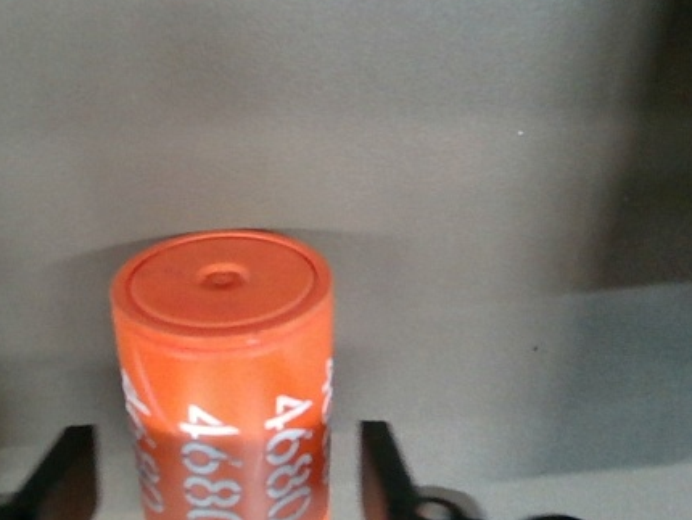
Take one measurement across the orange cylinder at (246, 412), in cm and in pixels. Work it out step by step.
True span ≈ 4.1 cm
Endpoints: (127, 412), (329, 412)
Span in the image = 329 − 127 = 202 px
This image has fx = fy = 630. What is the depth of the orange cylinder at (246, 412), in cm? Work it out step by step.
Depth = focal length × true span / span in the image = 630 × 4.1 / 202 = 12.8 cm
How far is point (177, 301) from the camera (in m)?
0.122
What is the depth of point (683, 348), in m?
0.186
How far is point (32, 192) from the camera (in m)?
0.139
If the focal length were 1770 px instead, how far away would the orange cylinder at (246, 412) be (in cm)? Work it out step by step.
Depth = focal length × true span / span in the image = 1770 × 4.1 / 202 = 35.9 cm
